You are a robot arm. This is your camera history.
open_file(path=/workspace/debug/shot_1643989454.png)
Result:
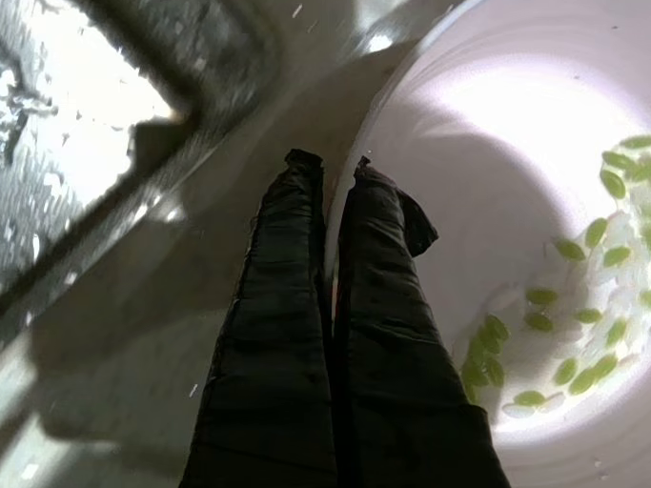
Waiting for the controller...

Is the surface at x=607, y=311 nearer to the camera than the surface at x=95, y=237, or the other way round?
surface at x=95, y=237

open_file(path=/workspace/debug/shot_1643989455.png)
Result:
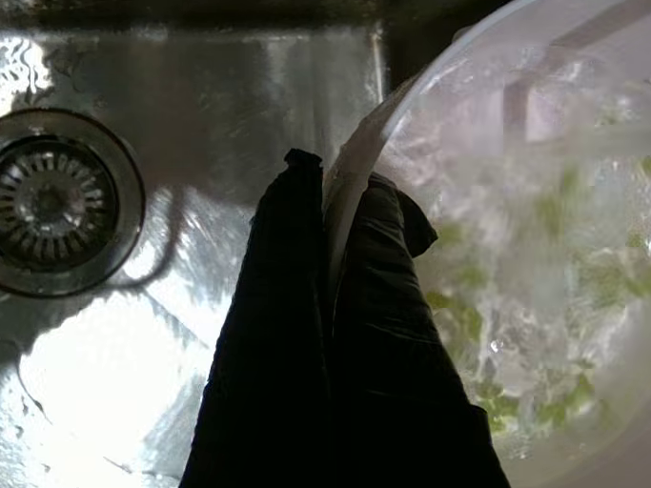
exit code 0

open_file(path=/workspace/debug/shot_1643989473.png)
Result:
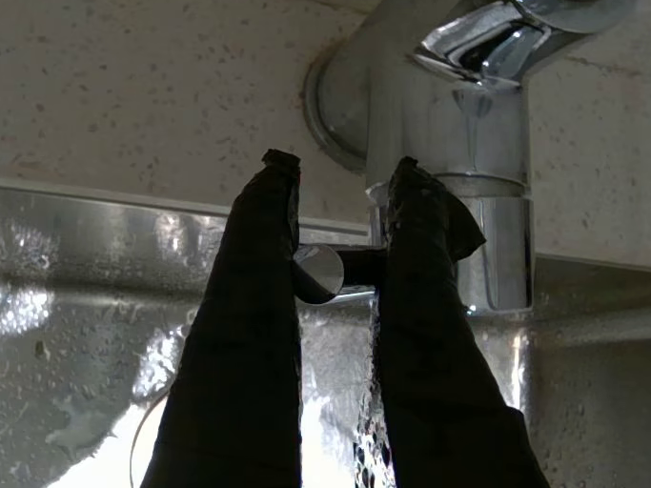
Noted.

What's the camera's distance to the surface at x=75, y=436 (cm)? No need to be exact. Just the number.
37

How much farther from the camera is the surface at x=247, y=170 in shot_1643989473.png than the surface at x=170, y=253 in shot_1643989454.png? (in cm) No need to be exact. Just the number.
6

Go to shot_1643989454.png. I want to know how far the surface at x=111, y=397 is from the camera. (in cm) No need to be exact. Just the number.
16

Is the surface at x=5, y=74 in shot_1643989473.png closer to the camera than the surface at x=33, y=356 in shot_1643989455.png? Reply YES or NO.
YES

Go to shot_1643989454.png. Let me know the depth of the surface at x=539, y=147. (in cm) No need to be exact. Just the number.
18

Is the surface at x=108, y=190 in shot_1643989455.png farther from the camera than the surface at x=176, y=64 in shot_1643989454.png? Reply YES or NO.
YES

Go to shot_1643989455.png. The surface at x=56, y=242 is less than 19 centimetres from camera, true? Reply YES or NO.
NO

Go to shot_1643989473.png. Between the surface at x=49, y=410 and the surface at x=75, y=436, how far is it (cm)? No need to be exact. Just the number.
2

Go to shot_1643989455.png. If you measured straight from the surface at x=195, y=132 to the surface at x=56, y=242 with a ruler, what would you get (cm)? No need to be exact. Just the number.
11

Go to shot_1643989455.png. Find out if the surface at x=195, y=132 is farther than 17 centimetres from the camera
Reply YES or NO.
YES

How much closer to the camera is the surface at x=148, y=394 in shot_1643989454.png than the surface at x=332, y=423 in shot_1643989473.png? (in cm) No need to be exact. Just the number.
27

